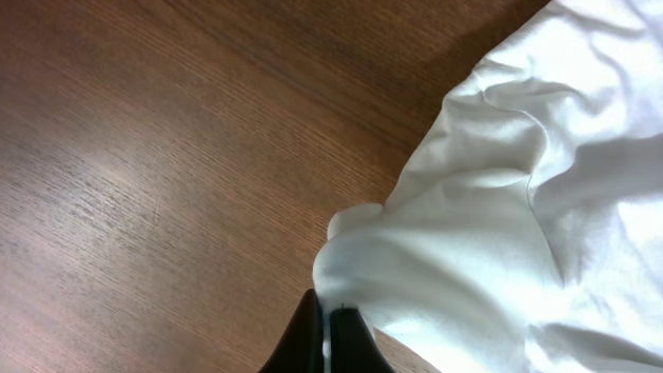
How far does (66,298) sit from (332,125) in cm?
23.1

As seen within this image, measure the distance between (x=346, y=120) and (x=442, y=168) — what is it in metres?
0.06

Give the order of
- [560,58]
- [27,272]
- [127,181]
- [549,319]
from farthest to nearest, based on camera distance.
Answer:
[27,272]
[127,181]
[549,319]
[560,58]

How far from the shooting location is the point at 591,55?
171 mm

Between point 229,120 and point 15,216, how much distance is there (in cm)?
17.4

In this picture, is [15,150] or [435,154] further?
[15,150]

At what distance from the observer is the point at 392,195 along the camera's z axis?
0.641 ft

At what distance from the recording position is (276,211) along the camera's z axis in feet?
0.69

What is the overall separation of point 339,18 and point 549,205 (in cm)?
15.3

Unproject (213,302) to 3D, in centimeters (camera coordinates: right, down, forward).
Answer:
(-8.0, 7.9, 23.1)

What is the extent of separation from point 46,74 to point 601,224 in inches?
13.22

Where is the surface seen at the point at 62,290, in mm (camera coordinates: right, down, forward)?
(-194, 75, 245)

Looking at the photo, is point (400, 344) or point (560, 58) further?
point (400, 344)

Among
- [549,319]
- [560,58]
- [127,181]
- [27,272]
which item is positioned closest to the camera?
[560,58]

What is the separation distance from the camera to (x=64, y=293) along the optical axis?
0.24 metres

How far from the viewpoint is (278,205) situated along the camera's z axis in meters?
0.21

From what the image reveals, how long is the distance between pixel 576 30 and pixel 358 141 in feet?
0.40

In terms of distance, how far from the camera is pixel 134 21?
0.20 m

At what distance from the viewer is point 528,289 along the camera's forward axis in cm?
18.7

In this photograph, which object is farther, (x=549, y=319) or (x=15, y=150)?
(x=15, y=150)

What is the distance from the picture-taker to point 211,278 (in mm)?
228

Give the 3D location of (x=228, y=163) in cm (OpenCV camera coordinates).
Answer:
(-6.3, -1.4, 20.9)

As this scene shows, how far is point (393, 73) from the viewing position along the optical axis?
18.7 cm
